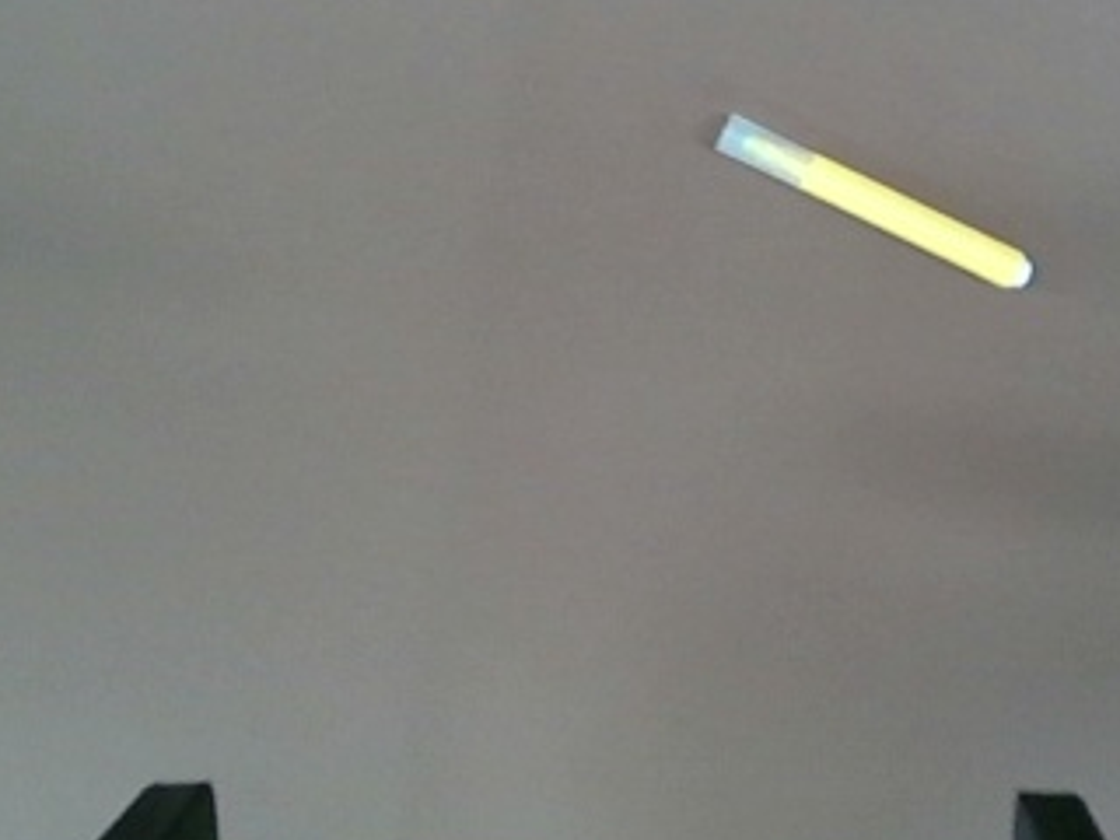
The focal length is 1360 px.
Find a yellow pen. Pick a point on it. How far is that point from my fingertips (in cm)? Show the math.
Where the fingertips would meet: pixel (633, 824), depth ≈ 16.4 cm
Yellow pen: pixel (873, 201), depth ≈ 52.8 cm
Ahead = object depth - fingertip depth = 52.8 - 16.4 = 36.4 cm
Right of the fingertips ≈ 6.9 cm
Down from the fingertips ≈ -11.0 cm
Straight-line distance = √(ahead² + right² + down²) = √(36.4² + 6.9² + (-11.0)²) = 38.6 cm
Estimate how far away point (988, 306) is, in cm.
54.4
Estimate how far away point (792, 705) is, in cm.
60.9
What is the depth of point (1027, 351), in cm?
55.1
